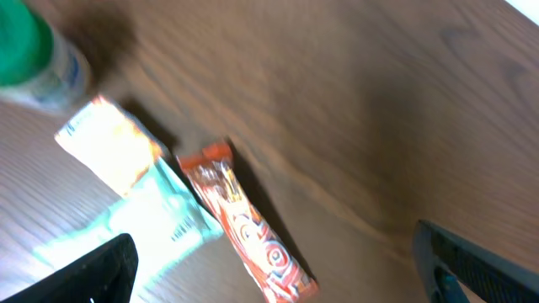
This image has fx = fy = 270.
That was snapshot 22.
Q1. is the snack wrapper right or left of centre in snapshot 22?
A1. left

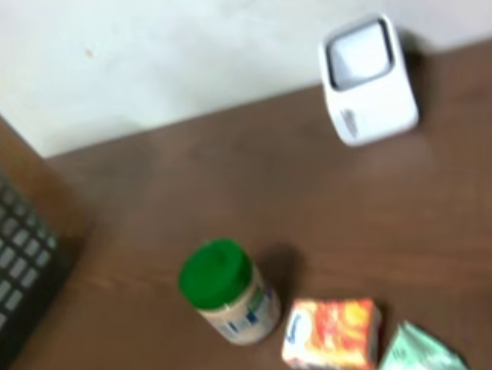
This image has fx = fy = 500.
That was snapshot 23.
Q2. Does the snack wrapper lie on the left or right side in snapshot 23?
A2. right

